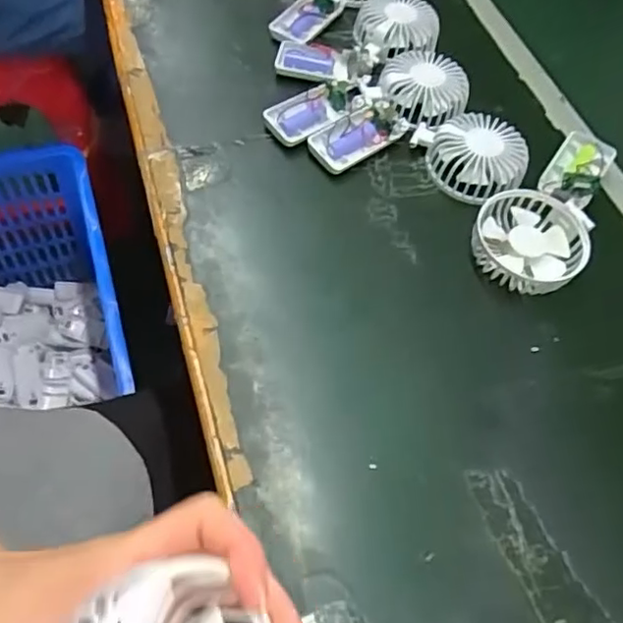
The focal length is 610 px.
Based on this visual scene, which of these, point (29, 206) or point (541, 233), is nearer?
point (541, 233)

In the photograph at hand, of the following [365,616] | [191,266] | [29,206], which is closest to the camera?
[365,616]

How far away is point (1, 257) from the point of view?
1018 mm

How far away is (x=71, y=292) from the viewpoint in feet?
3.642

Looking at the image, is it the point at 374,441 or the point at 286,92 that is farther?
the point at 286,92

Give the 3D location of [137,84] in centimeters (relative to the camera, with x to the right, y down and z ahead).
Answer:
(-16.8, -21.8, 56.9)

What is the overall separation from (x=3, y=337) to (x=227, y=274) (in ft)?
2.274

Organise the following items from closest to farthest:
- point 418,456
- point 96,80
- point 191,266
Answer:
1. point 418,456
2. point 191,266
3. point 96,80

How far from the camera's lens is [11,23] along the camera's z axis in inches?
31.20

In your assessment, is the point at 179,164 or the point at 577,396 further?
the point at 179,164

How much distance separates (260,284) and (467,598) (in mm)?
255

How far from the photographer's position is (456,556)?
402 millimetres

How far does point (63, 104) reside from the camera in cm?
95.1

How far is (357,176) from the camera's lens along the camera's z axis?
0.545 m

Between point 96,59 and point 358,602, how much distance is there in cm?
79.4

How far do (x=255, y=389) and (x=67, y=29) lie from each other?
2.139 feet

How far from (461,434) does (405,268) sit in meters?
0.140

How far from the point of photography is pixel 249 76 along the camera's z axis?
58.6 centimetres

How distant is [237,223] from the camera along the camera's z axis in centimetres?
51.3

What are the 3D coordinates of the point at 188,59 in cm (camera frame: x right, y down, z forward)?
(-12.3, -25.1, 58.7)

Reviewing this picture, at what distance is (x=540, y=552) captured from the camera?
0.408 metres

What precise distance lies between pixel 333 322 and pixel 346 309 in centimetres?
1.6

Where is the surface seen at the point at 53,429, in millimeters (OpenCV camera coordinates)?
(-221, 101, 524)
